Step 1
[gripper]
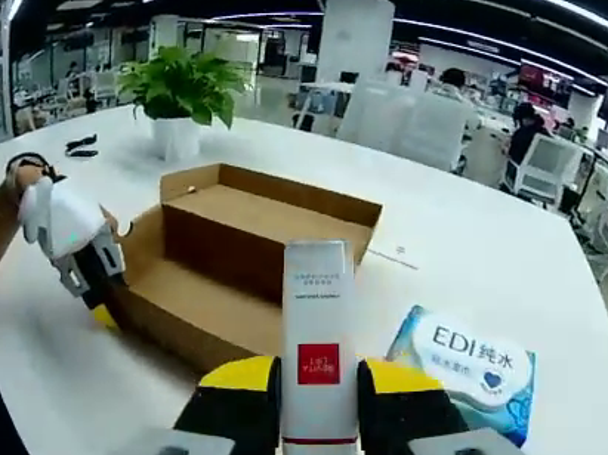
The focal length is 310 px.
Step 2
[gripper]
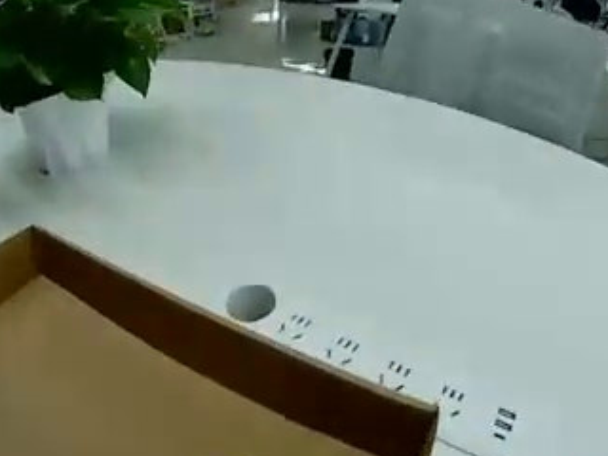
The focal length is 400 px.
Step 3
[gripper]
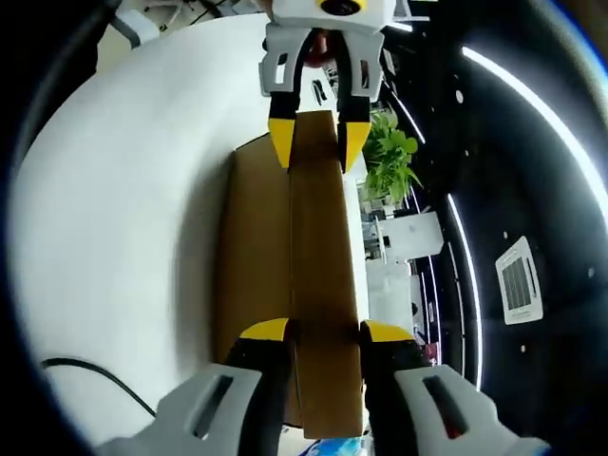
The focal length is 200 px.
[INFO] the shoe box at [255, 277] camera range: 13.3cm
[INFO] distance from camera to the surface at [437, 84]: 263.5cm
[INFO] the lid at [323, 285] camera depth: 11.2cm
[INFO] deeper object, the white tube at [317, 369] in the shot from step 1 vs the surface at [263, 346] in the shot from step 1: The surface at [263, 346] in the shot from step 1
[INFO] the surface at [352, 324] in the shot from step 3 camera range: 10.3cm
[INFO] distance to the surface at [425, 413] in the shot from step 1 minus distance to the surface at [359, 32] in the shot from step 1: -456.0cm
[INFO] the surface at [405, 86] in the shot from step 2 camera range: 80.3cm
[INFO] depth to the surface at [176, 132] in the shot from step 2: 63.0cm
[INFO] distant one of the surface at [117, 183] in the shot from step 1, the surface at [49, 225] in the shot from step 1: The surface at [117, 183] in the shot from step 1
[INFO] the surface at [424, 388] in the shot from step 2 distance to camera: 25.4cm
